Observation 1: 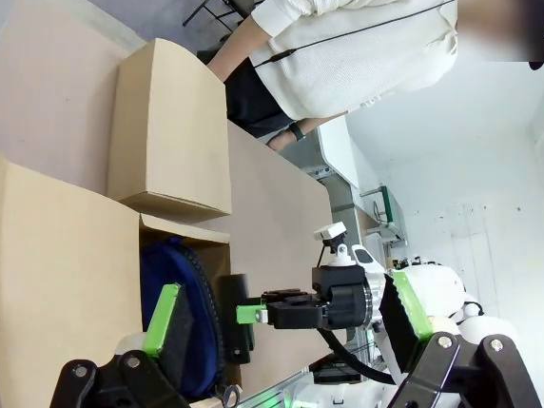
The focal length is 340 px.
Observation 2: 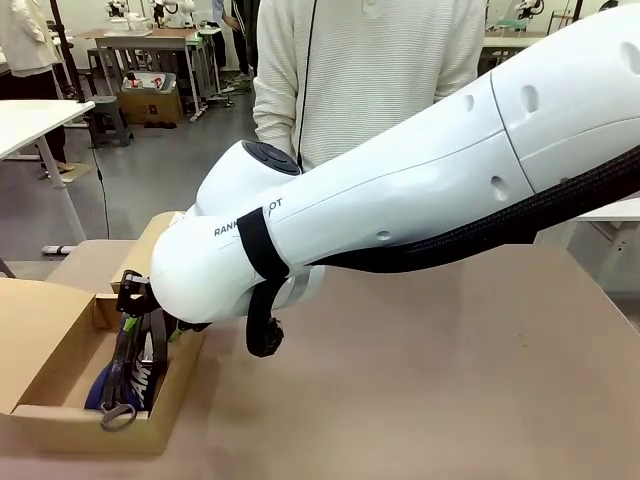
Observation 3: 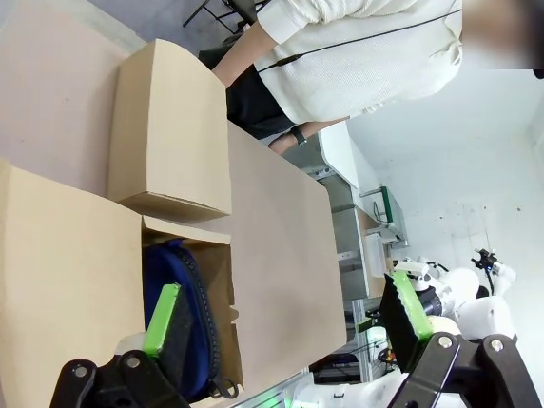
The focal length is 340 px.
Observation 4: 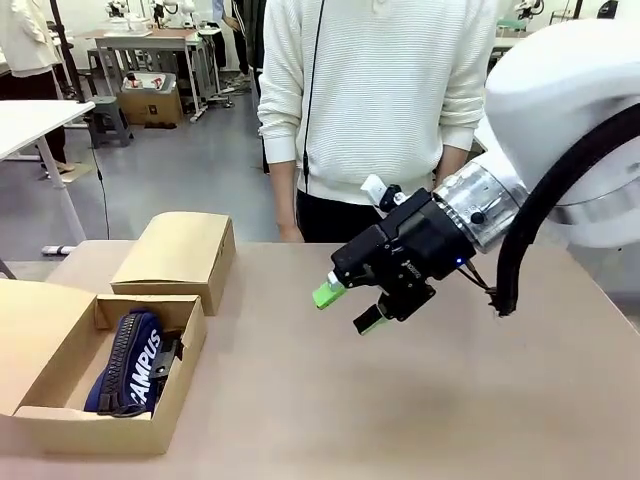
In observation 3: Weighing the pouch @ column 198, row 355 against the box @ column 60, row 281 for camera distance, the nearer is the box.
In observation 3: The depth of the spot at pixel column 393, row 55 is 75.3 centimeters.
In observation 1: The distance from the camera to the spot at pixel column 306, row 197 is 109.8 centimeters.
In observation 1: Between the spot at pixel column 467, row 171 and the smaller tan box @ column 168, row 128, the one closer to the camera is the smaller tan box @ column 168, row 128.
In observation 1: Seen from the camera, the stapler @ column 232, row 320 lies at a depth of 44.9 centimeters.
